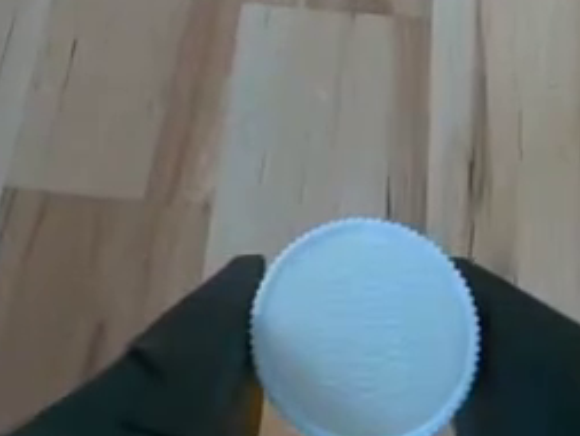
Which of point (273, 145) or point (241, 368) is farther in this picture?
point (273, 145)

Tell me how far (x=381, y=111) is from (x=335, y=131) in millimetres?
11

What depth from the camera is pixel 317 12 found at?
0.170 meters

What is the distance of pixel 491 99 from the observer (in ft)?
0.538

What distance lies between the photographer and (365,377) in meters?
0.084

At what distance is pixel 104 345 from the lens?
0.484 feet

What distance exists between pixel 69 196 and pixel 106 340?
3.2cm

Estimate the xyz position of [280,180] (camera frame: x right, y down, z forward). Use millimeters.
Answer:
(-2, -8, 158)

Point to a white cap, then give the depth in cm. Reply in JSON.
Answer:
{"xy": [358, 336], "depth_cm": 8.5}

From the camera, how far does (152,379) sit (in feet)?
0.227

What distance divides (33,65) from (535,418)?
133 millimetres

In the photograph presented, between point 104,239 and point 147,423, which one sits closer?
point 147,423

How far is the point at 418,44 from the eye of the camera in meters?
0.168

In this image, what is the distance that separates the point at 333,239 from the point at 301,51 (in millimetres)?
89

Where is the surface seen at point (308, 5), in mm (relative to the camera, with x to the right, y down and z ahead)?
(4, -50, 170)

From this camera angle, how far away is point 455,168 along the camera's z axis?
15.9cm

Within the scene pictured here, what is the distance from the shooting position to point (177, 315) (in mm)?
84

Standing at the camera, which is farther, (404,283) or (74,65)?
(74,65)
